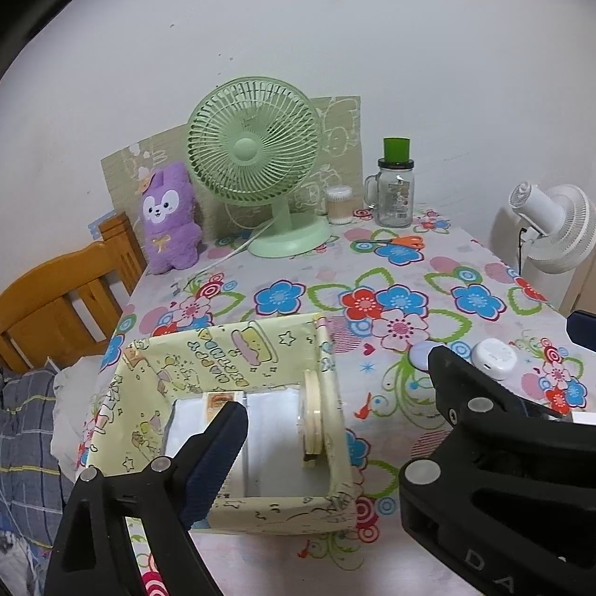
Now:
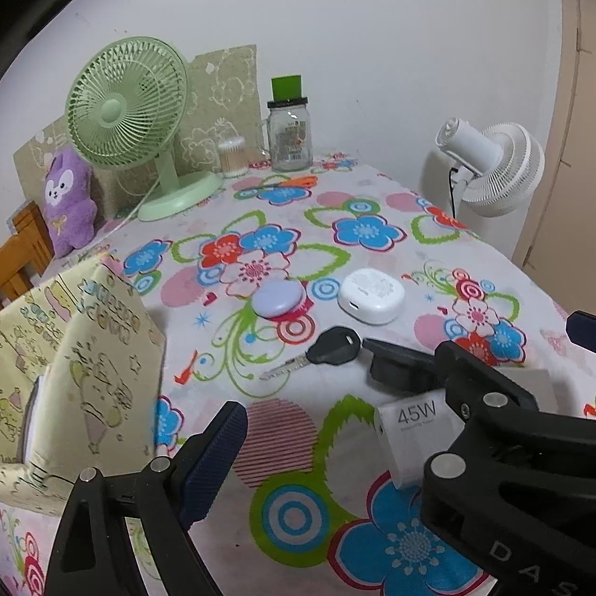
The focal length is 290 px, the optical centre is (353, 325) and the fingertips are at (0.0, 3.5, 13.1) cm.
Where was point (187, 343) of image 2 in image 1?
[359, 386]
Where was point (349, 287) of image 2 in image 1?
[483, 352]
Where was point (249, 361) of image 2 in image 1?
[416, 403]
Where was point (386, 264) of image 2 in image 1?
[498, 332]
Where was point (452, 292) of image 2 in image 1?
[542, 357]
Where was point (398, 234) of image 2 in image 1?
[501, 305]
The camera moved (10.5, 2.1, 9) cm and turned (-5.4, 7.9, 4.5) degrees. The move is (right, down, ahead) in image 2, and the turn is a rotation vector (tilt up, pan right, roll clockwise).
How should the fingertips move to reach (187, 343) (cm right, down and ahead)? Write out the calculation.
In image 1: (359, 386)
Lens distortion: too large to triangulate
Estimated depth ≈ 21.0 cm
Right of the camera ≈ -13.7 cm
Down from the camera ≈ 1.5 cm
Offset = (right, down, depth) - fingertips = (-13.7, 1.5, 21.0) - (0.0, 3.5, 13.1) = (-13.7, -2.0, 7.9) cm
Is that point where the fingertips would close? no
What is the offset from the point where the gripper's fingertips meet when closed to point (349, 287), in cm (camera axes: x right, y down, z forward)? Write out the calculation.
In image 1: (483, 352)
Lens distortion: too large to triangulate
Estimated depth ≈ 22.2 cm
Right of the camera = (x - centre x) · depth / focal length = (349 - 353) · 22.2 / 290 = -0.3 cm
Down from the camera = (y - centre y) · depth / focal length = (287 - 325) · 22.2 / 290 = -2.9 cm
Offset = (right, down, depth) - fingertips = (-0.3, -2.9, 22.2) - (0.0, 3.5, 13.1) = (-0.3, -6.4, 9.1) cm
Is that point where the fingertips would close? no
